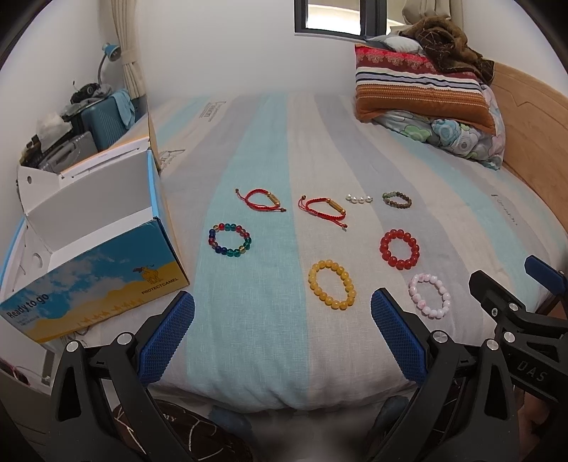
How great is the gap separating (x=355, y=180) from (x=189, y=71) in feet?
4.065

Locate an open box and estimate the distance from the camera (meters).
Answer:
(99,270), 0.175 meters

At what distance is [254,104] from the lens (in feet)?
3.198

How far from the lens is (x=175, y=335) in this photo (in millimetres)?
83

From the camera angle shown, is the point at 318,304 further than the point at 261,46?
No

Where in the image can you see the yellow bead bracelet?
(332, 285)

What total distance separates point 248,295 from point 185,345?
102 millimetres

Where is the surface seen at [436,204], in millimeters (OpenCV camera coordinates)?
(352, -66, 406)

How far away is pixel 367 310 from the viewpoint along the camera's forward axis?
0.248 m

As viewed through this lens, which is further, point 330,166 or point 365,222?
point 330,166

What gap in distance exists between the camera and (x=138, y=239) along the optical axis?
0.616 ft

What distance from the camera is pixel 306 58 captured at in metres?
0.965

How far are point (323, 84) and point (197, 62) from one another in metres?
0.780

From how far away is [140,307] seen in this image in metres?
0.239

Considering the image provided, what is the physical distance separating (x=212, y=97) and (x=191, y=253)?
1159 millimetres

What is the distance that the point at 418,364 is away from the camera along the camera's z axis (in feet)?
0.185

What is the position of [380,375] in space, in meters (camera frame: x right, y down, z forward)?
(0.113, 0.164, 0.195)

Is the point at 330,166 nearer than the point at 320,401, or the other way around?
the point at 320,401

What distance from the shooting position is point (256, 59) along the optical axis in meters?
0.960
